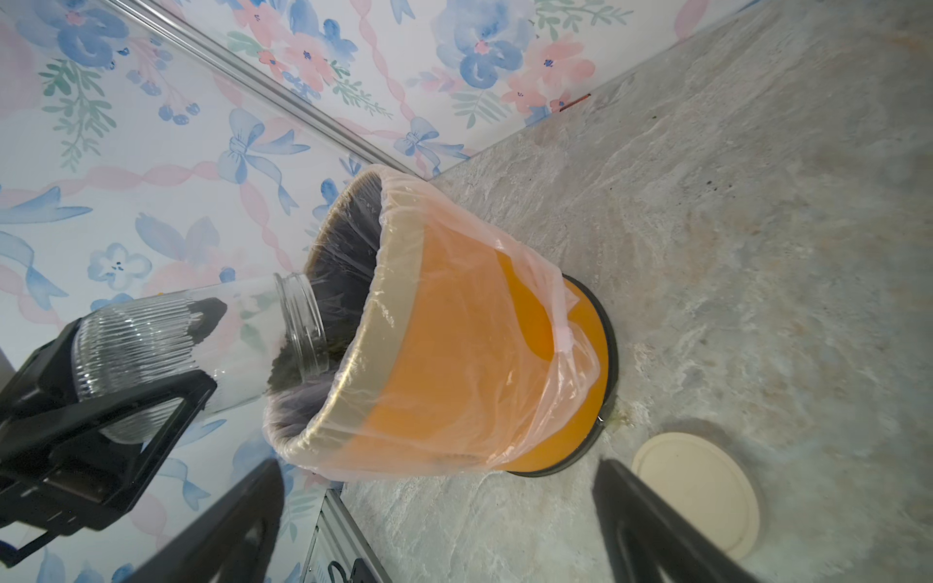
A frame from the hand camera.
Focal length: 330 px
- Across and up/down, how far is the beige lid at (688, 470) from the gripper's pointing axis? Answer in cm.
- Right: 18.9cm, then down: 14.3cm.
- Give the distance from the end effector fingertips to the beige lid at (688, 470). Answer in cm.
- 26.1cm.
